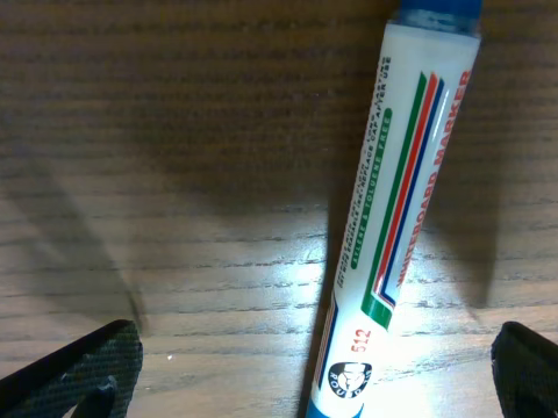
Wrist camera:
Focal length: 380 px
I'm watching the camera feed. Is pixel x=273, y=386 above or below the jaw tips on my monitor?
Below
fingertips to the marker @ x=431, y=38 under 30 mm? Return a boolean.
False
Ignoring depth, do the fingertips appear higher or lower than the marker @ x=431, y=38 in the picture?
Lower
